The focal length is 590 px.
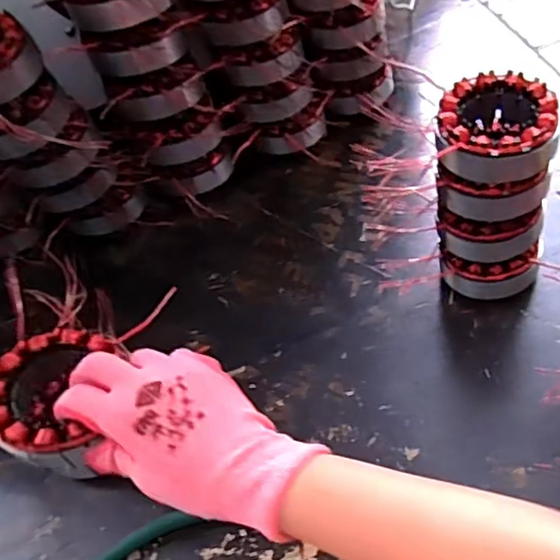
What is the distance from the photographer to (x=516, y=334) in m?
0.467

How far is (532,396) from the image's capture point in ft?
1.385

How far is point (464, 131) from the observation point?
404 mm

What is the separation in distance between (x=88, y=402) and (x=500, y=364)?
0.973ft

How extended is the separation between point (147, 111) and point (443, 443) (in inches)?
15.70

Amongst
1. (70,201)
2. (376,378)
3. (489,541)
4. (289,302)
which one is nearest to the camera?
(489,541)

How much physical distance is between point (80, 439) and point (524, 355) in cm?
32.4

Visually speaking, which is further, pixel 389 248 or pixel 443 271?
pixel 389 248

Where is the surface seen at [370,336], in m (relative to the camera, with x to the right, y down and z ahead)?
(0.078, 0.050, 0.500)

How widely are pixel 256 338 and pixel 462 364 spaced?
18.1cm

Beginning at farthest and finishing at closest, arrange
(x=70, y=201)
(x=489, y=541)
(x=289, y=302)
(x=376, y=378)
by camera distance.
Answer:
(x=70, y=201)
(x=289, y=302)
(x=376, y=378)
(x=489, y=541)

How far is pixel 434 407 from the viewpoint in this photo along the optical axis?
440mm

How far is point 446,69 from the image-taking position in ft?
2.336

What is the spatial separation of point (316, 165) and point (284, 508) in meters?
0.436

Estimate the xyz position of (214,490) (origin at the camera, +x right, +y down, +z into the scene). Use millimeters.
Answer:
(-33, 111, 311)

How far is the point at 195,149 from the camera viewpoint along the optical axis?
2.042 ft

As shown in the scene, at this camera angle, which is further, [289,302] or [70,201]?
[70,201]

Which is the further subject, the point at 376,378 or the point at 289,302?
the point at 289,302

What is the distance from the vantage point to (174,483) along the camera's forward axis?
0.319 meters

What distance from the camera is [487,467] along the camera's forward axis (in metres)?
0.395

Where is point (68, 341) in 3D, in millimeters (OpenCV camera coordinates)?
(-130, 44, 417)

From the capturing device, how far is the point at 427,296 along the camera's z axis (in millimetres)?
510

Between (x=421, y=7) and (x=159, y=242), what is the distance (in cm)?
46.0
